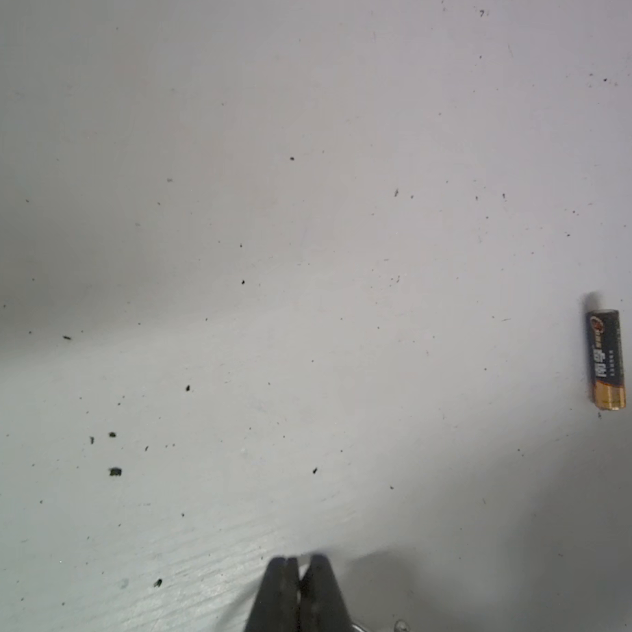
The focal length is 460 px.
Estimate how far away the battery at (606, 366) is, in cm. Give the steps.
True size ≈ 5.0 cm
Opposite edges: (601, 310), (610, 409)
Apparent size = sqrt((610 - 601)^2 + (409 - 310)^2) = 99 px
Distance = focal length * true size / apparent size = 460 * 5.0 / 99 = 23.2 cm
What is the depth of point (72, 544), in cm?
16.4
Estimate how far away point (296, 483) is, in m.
0.193
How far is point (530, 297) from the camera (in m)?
0.237
